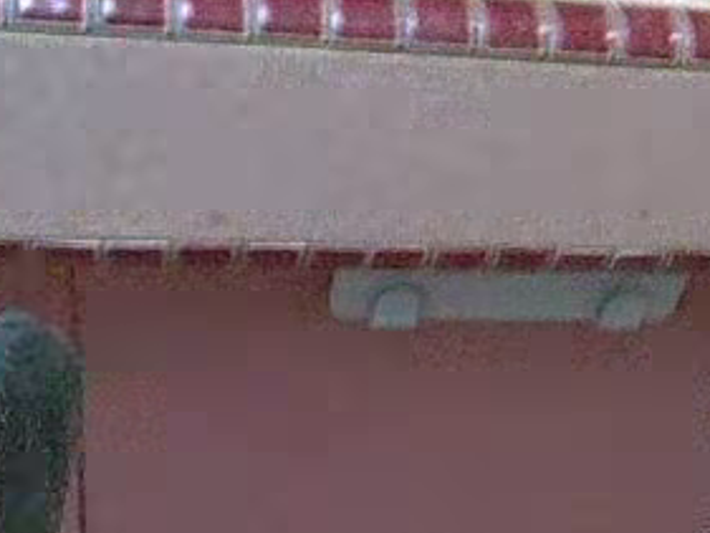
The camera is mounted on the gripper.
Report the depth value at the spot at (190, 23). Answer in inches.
9.8 in
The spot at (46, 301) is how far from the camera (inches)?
13.8 in
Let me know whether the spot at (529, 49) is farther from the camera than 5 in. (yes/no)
yes
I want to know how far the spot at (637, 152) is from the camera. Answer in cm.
29.3 cm
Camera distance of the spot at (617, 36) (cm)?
27.7 cm
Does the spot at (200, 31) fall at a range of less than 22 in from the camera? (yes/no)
yes
